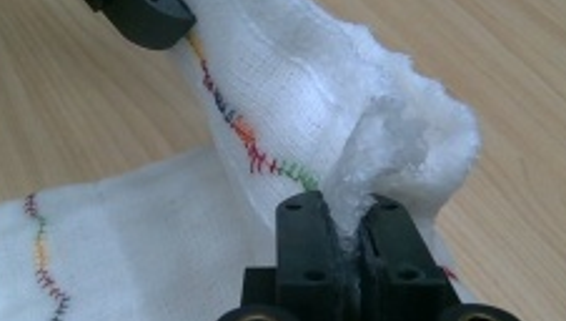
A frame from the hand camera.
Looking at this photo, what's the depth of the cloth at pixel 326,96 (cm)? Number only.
10.9

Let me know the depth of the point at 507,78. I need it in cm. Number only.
28.3

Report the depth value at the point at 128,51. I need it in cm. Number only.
26.4

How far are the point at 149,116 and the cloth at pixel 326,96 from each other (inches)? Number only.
5.7

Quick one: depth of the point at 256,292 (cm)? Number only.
8.3

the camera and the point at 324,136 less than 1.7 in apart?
no

